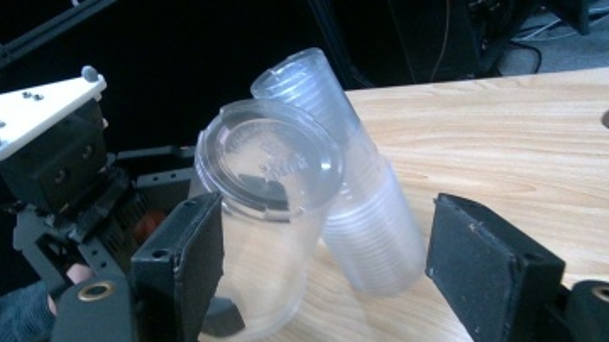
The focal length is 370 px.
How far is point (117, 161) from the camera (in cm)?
21.4
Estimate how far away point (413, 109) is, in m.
0.496
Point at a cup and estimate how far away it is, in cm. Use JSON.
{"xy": [268, 159], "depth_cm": 12.6}
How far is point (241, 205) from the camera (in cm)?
11.6
